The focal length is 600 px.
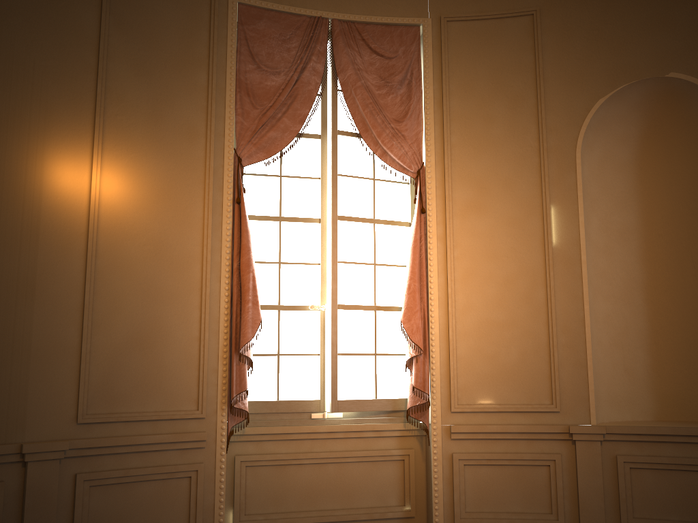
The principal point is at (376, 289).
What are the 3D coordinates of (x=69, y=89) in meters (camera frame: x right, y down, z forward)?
(-1.76, -1.14, 3.45)

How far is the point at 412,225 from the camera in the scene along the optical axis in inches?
162

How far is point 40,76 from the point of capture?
3354 mm

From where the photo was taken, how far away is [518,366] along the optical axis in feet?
13.1

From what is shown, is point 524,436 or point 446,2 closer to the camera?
point 524,436

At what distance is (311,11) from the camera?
14.0 feet

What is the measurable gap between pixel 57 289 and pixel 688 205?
402 centimetres

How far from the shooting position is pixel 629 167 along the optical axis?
4.37m

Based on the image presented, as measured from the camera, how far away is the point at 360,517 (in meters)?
4.02

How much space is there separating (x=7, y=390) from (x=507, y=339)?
2.91m

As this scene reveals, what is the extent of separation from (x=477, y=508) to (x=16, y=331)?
288 cm

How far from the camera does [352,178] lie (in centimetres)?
428

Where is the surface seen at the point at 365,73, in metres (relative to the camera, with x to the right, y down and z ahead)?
(-0.08, -1.54, 4.30)

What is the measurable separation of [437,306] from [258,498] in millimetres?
1717

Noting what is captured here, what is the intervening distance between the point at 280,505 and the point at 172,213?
199 centimetres

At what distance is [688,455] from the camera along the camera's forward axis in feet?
11.9

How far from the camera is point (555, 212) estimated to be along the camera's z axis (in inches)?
160

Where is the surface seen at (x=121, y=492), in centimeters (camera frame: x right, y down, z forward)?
(-142, 113, 337)

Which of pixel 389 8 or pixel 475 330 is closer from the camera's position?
pixel 475 330

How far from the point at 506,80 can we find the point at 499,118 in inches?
11.1

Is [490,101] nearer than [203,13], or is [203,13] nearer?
[203,13]
